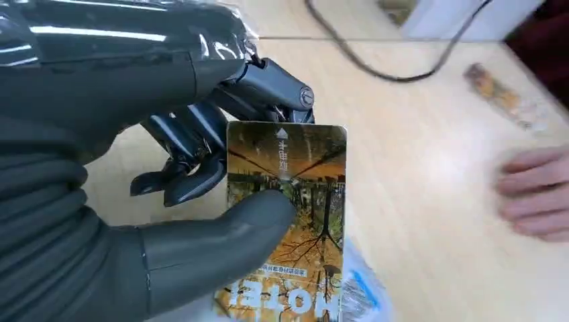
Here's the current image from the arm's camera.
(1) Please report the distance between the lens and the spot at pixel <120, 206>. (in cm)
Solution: 17.1cm, roughly.
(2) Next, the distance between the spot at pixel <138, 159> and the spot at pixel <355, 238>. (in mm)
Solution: Around 152mm, point to point.
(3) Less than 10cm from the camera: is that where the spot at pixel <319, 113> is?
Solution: No
